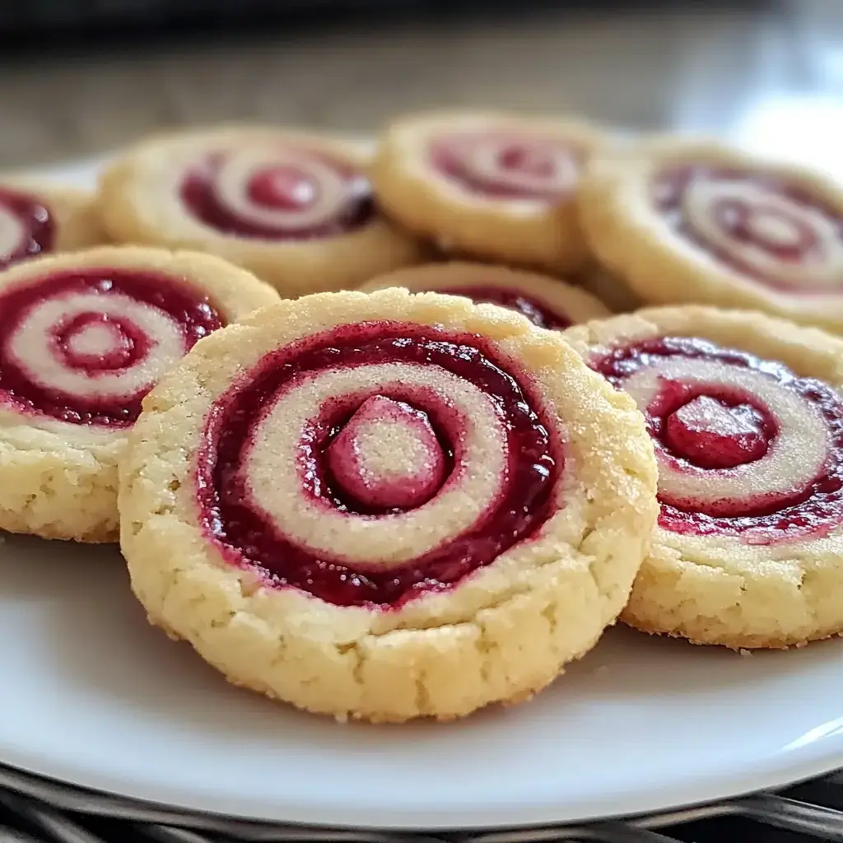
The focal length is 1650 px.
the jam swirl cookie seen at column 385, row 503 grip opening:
6.4 cm
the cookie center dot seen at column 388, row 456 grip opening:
1.4 cm
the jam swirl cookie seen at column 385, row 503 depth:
19.8 cm
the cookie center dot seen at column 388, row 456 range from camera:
20.0 cm
